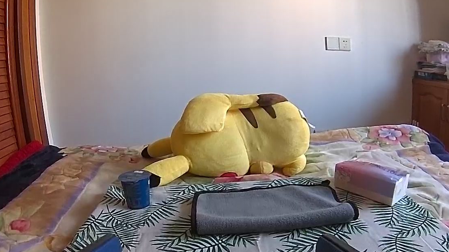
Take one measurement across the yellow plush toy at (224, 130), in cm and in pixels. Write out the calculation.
Real span ~ 21.2 cm
Edge pixels: (222, 94), (228, 172)
Span in pixels = sqrt((228 - 222)**2 + (172 - 94)**2) = 78 px
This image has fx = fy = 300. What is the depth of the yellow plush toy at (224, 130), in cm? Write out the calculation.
Depth = focal length * real span / span in pixels = 300 * 21.2 / 78 = 81.5 cm
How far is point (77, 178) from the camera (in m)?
0.754
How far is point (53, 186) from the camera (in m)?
0.683
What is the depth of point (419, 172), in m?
0.740
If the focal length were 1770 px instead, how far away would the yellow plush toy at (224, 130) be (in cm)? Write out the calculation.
Depth = focal length * real span / span in pixels = 1770 * 21.2 / 78 = 481.1 cm
